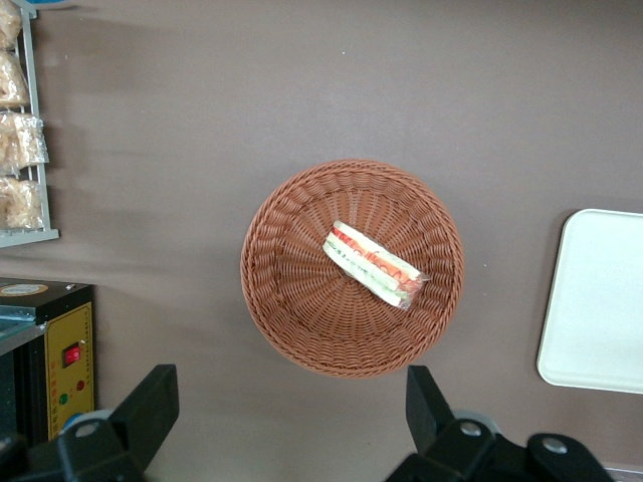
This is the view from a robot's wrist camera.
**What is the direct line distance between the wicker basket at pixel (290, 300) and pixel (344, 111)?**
roughly 27.8cm

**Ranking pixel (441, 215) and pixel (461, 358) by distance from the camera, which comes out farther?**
pixel (461, 358)

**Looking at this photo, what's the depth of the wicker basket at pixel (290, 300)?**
roughly 56.7cm

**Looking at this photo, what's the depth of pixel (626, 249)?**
roughly 55.6cm

